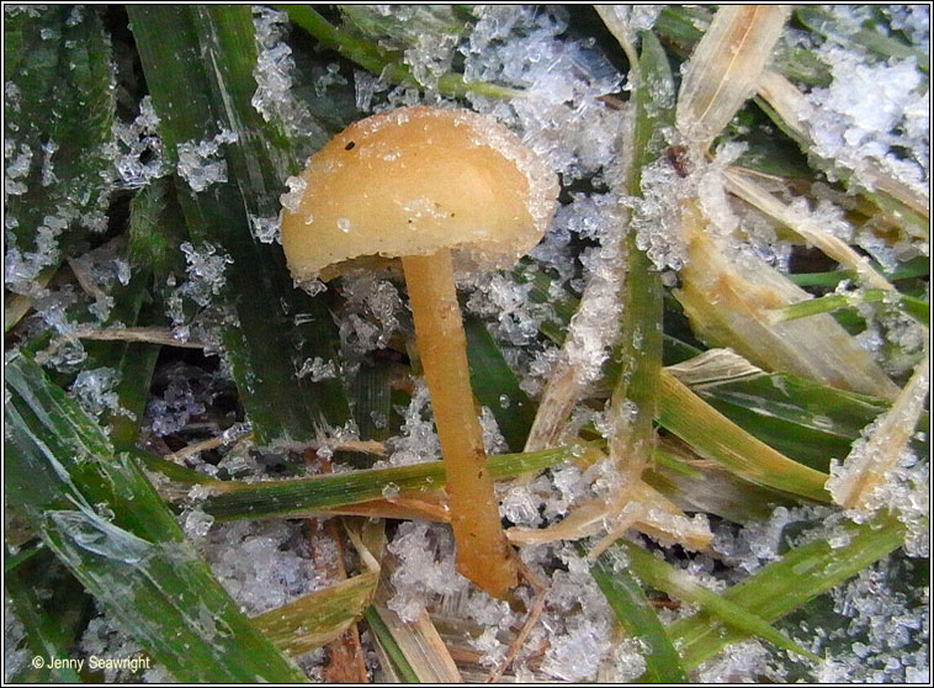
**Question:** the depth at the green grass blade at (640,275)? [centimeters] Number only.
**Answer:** 6.1

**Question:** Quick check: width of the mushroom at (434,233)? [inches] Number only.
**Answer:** 0.5

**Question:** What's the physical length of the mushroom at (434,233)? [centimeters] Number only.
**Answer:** 2.7

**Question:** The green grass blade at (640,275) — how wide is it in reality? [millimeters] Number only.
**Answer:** 2

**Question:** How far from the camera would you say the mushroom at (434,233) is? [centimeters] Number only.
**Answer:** 4.9

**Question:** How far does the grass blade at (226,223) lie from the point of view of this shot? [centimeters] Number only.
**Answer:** 5.9

